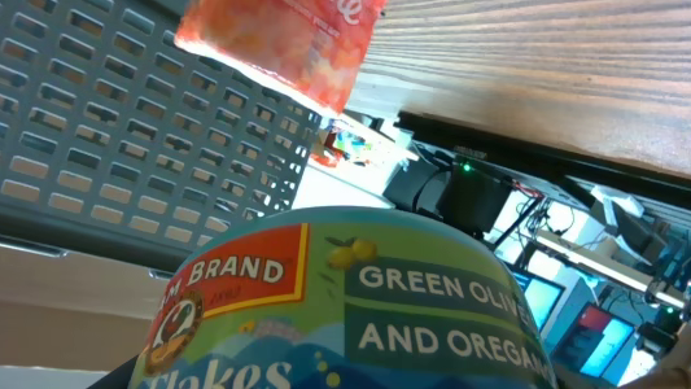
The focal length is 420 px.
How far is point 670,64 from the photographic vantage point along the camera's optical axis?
0.492ft

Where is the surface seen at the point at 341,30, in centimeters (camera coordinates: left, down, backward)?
(0.1, -5.0, -12.9)

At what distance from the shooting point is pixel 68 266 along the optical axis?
2.462 ft

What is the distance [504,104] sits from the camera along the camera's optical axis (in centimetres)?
29.3

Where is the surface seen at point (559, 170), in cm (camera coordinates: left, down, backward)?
(-16.6, -1.8, -32.5)

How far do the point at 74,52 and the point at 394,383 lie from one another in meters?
0.426

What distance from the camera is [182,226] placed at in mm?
450

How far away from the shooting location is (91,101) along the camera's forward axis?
1.259 ft

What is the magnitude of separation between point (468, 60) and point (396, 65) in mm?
94

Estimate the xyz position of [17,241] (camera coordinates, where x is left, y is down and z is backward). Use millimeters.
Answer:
(288, 42, -366)

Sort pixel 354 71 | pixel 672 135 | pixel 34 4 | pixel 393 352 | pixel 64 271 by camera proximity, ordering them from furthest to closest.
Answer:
1. pixel 64 271
2. pixel 34 4
3. pixel 672 135
4. pixel 354 71
5. pixel 393 352

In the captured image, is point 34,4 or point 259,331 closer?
point 259,331

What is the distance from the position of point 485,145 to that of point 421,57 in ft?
0.476

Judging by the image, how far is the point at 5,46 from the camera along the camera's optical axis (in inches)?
13.65

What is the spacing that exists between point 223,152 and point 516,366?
429 millimetres

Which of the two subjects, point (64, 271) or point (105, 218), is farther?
point (64, 271)

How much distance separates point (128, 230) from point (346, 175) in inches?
87.64

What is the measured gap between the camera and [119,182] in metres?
0.410

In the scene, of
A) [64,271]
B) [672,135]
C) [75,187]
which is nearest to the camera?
[672,135]

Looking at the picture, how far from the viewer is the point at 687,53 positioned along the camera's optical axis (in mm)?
140

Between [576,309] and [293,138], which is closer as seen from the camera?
[293,138]

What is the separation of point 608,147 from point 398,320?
26.9 centimetres

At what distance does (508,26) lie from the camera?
0.183m
